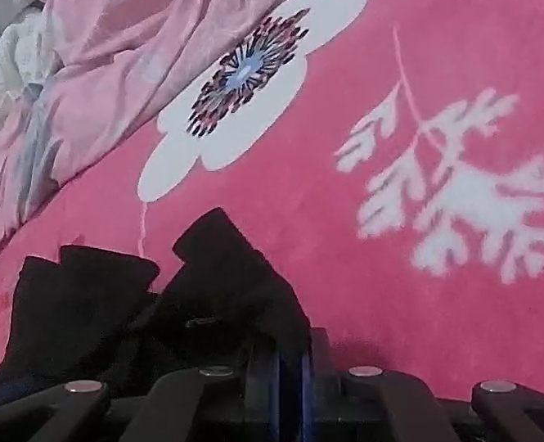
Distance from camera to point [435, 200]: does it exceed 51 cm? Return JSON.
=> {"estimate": false}
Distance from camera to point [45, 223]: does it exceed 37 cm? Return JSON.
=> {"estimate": true}
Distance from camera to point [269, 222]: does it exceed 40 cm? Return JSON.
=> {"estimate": false}
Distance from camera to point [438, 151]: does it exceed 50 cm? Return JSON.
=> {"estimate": false}
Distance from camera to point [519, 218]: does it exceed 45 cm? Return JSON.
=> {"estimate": false}
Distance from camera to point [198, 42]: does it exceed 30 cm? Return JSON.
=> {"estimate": true}
